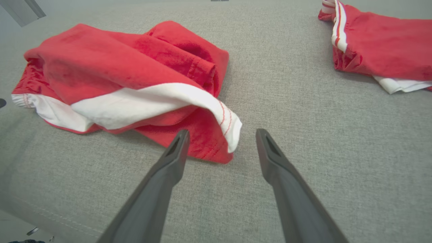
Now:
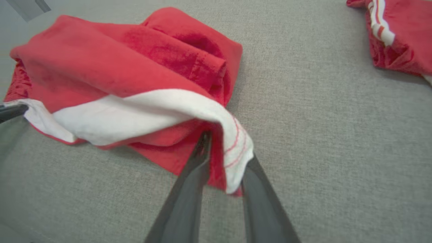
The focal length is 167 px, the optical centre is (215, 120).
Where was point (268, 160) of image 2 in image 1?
[248, 141]
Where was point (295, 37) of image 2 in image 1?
[273, 46]
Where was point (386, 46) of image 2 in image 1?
[343, 53]
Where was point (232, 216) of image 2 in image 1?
[220, 184]
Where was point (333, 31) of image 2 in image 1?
[304, 41]
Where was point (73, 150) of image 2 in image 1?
[84, 139]
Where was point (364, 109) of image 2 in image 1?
[324, 102]
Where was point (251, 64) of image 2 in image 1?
[236, 68]
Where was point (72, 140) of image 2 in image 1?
[84, 129]
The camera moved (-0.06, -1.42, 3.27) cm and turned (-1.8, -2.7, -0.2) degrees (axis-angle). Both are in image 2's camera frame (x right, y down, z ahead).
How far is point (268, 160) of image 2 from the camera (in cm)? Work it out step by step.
Match in image 1: (248, 141)
Lens distortion: small
Corrected for the turn = (248, 141) rotated by (1.8, 2.7, 0.2) degrees = (256, 136)
Disparity in y = 136 − 160 = -24 px
Pixels from centre = 136 − 120 = 16 px
Depth = (focal length × move down − pixels from centre × move ahead) ÷ disparity = (167 × (-1.42) − 16 × 3.27) ÷ (-24) = (-237.14 − 52.32) ÷ (-24) = -289.46 ÷ (-24) = 12.1 cm
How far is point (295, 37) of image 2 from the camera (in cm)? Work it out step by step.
Match in image 1: (273, 46)
Lens distortion: small
Corrected for the turn = (273, 46) rotated by (1.8, 2.7, 0.2) degrees = (283, 38)
Disparity in x = 283 − 295 = -12 px
Pixels from centre = 283 − 215 = 68 px
Depth = (focal length × move right − pixels from centre × move ahead) ÷ disparity = (167 × (-0.06) − 68 × 3.27) ÷ (-12) = (-10.02 − 222.36) ÷ (-12) = -232.38 ÷ (-12) = 19.4 cm
